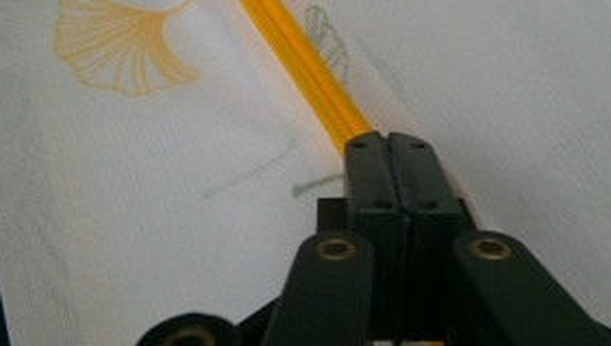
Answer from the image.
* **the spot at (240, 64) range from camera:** 130mm
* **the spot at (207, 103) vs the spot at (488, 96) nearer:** The spot at (488, 96)
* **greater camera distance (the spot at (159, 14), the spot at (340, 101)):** The spot at (159, 14)
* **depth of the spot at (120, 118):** 126mm
